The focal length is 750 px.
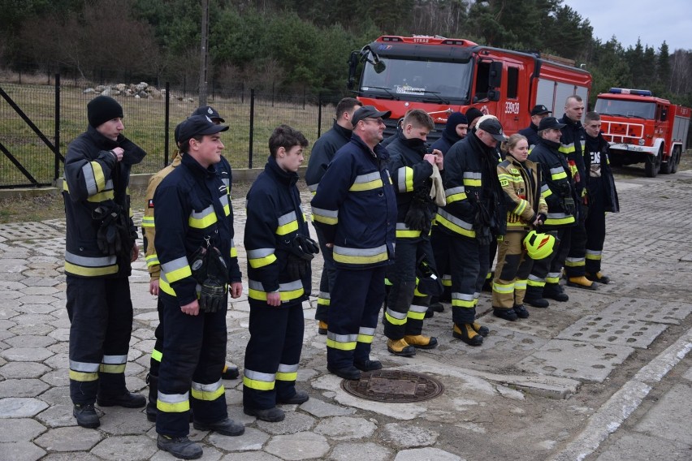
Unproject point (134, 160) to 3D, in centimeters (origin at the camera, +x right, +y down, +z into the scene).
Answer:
(-130, -43, 460)

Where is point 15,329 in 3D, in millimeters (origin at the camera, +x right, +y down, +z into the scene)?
(-2730, 821, 6164)

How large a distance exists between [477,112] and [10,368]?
496 cm

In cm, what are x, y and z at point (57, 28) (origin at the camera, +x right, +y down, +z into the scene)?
(-1705, -1192, 4412)

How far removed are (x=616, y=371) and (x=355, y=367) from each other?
7.20 ft

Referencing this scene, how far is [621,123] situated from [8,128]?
1949 centimetres

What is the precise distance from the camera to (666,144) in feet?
87.1

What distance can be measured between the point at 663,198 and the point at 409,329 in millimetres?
15415

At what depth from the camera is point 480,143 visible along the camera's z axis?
6.58 meters

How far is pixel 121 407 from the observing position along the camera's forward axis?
4.80 meters

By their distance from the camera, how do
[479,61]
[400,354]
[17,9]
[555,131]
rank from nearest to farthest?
[400,354] < [555,131] < [479,61] < [17,9]

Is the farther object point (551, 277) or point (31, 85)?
point (31, 85)

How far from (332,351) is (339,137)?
1994 mm

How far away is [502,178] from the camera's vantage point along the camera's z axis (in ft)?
23.2

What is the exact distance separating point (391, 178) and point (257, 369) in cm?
197

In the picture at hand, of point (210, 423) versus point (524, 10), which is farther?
point (524, 10)

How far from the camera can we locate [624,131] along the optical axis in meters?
25.2

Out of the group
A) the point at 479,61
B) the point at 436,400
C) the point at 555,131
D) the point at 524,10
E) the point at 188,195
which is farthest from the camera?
the point at 524,10

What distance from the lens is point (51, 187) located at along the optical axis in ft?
41.2

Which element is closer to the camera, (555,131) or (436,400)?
(436,400)

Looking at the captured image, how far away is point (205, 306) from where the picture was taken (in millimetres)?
4094

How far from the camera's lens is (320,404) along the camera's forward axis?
5.00 m

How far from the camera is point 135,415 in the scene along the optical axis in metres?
4.68
